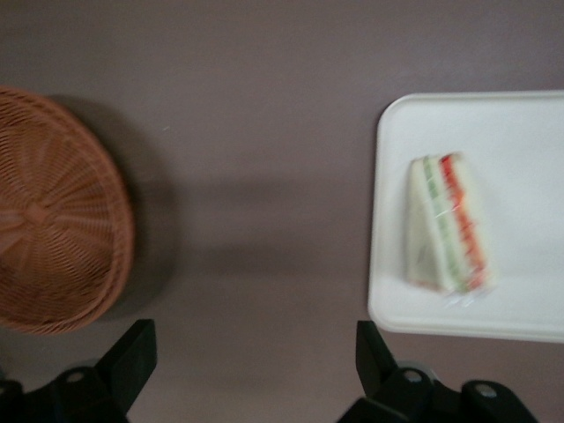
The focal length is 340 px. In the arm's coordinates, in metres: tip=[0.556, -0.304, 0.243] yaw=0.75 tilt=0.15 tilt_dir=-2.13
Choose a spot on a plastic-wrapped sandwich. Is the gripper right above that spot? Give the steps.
Plastic-wrapped sandwich: pixel (447, 253)
Where the gripper would land: (303, 219)
Gap right in the picture: about 0.135 m
Gap up in the picture: about -0.010 m
Picture right, in the arm's axes = (cos(yaw), sin(yaw)) = (cos(0.75), sin(0.75)) = (0.732, 0.682)
Picture up, in the arm's axes = (-sin(yaw), cos(yaw)) = (-0.682, 0.732)
Move = gap right * picture right + gap up * picture up = 0.135 * (0.732, 0.682) + (-0.010) * (-0.682, 0.732) = (0.106, 0.085) m
New position = tip + move = (0.556, -0.304) + (0.106, 0.085) = (0.662, -0.219) m
Distance to move = sqrt(0.106^2 + 0.085^2) = 0.136 m
Lined up (within 0.02 m)? 0.136 >= 0.02, so no
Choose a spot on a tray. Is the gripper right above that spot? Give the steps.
Tray: pixel (508, 134)
Where the gripper would land: (303, 219)
Gap right in the picture: about 0.208 m
Gap up in the picture: about 0.094 m
Picture right, in the arm's axes = (cos(yaw), sin(yaw)) = (cos(0.75), sin(0.75)) = (0.732, 0.682)
Picture up, in the arm's axes = (-sin(yaw), cos(yaw)) = (-0.682, 0.732)
Move = gap right * picture right + gap up * picture up = 0.208 * (0.732, 0.682) + 0.094 * (-0.682, 0.732) = (0.088, 0.211) m
New position = tip + move = (0.556, -0.304) + (0.088, 0.211) = (0.644, -0.093) m
Distance to move = sqrt(0.088^2 + 0.211^2) = 0.229 m
Lined up (within 0.02 m)? 0.229 >= 0.02, so no
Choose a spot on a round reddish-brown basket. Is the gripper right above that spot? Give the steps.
Round reddish-brown basket: pixel (67, 229)
Where the gripper would land: (303, 219)
Gap right in the picture: about -0.293 m
Gap up in the picture: about -0.017 m
Picture right, in the arm's axes = (cos(yaw), sin(yaw)) = (cos(0.75), sin(0.75)) = (0.732, 0.682)
Picture up, in the arm's axes = (-sin(yaw), cos(yaw)) = (-0.682, 0.732)
Move = gap right * picture right + gap up * picture up = -0.293 * (0.732, 0.682) + (-0.017) * (-0.682, 0.732) = (-0.203, -0.212) m
New position = tip + move = (0.556, -0.304) + (-0.203, -0.212) = (0.353, -0.516) m
Distance to move = sqrt((-0.203)^2 + (-0.212)^2) = 0.294 m
Lined up (within 0.02 m)? 0.294 >= 0.02, so no
